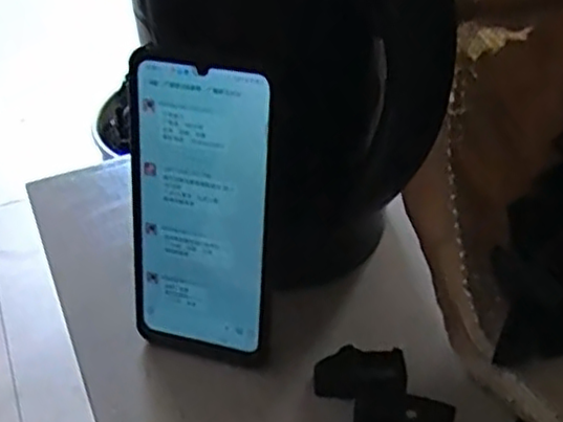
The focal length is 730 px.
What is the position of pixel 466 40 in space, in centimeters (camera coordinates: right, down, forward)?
(10.3, -9.5, 40.5)

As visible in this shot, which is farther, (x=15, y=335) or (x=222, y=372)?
(x=15, y=335)

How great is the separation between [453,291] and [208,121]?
0.170 meters

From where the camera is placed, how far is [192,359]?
1.363 ft

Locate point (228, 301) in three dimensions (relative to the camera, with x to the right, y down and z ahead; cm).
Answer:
(-2.9, 4.9, 39.7)

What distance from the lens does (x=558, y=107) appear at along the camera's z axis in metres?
0.475

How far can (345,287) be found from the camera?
1.500 ft

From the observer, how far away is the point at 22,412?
3.745 feet

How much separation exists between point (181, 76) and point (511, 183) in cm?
22.9

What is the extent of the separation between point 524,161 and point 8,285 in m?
1.027

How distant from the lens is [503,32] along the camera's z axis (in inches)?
16.66

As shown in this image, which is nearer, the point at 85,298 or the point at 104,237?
the point at 85,298

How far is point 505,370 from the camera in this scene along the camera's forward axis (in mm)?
397

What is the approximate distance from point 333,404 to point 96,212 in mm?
238

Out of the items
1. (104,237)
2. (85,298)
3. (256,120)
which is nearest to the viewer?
(256,120)

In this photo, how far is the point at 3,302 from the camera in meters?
1.227

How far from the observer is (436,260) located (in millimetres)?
411

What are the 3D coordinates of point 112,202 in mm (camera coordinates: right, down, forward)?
(-123, -6, 535)

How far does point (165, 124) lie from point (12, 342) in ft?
3.058

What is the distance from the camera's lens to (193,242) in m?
0.389

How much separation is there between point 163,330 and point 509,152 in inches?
9.55

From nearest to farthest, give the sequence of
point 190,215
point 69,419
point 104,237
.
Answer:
point 190,215 < point 104,237 < point 69,419

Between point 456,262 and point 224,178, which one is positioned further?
point 456,262
